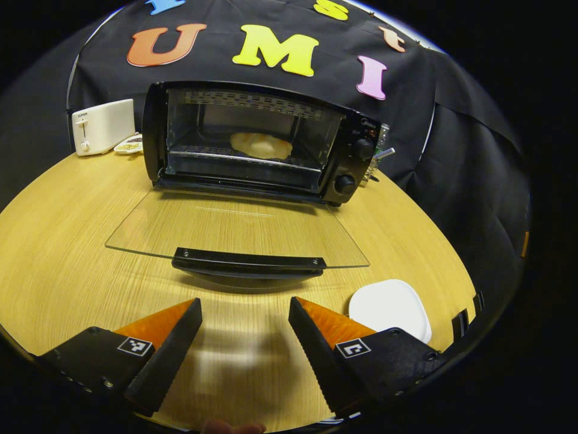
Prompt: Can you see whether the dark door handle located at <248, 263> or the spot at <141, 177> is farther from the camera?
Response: spot at <141, 177>

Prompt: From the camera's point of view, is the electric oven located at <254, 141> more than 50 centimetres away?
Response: no

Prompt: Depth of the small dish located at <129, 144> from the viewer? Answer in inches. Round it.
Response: 13

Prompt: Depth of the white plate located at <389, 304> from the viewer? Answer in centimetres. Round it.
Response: 19

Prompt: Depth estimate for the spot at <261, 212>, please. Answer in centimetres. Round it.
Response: 27

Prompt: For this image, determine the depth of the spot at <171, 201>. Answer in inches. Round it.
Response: 9

